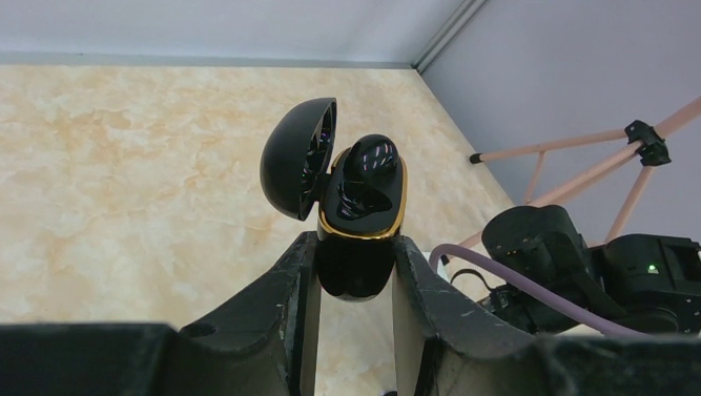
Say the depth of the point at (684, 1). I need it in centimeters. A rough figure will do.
69 centimeters.
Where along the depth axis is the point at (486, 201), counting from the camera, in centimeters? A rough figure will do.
82 centimeters.
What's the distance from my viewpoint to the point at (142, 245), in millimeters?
432 millimeters.
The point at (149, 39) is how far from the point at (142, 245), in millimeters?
289 millimeters.
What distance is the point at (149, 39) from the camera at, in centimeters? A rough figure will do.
57 centimeters.
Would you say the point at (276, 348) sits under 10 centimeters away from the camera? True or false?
True.
